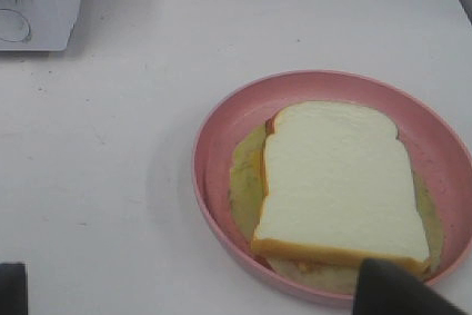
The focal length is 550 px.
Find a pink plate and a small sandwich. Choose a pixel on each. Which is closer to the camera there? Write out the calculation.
Pink plate: at (441, 160), depth ≈ 43.3 cm
Small sandwich: at (335, 167), depth ≈ 38.3 cm
Depths: 38.3 < 43.3
Closer to the camera: small sandwich
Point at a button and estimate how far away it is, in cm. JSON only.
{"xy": [9, 25], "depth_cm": 49.4}
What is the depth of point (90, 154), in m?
0.46
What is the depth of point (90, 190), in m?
0.43
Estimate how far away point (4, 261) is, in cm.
39.5
